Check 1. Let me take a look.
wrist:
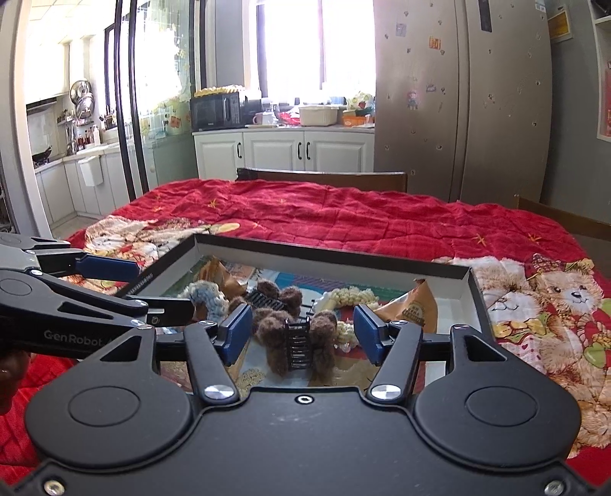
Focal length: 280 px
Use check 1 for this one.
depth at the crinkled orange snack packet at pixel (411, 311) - 196 millimetres
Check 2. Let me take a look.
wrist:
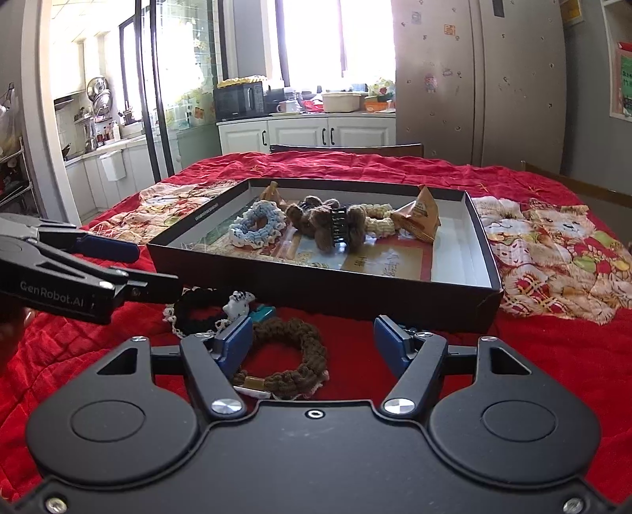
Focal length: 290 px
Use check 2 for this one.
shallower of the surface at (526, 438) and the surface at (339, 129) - the surface at (526, 438)
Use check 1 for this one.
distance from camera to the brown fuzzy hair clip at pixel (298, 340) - 185 millimetres
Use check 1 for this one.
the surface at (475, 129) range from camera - 1060 millimetres
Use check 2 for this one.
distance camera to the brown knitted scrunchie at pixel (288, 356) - 187 millimetres
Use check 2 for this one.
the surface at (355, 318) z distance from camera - 216 millimetres
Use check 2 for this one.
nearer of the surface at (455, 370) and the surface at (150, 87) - the surface at (455, 370)
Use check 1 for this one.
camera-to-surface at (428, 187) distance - 1256 millimetres
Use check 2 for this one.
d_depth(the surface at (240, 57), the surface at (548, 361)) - 1941 millimetres
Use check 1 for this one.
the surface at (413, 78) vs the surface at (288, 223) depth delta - 620 millimetres
